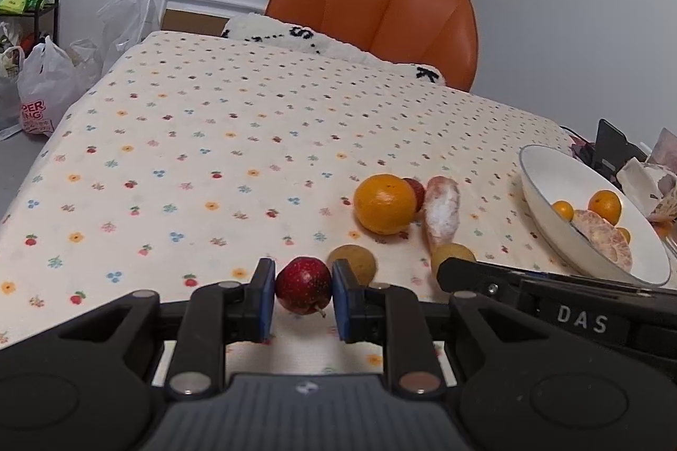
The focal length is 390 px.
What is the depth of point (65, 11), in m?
1.450
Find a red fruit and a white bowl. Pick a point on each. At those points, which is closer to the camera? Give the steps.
Red fruit: at (305, 283), depth ≈ 14.0 cm
White bowl: at (553, 176), depth ≈ 37.6 cm
Depths: 14.0 < 37.6
Answer: red fruit
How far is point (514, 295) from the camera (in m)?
0.133
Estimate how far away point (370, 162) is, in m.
0.325
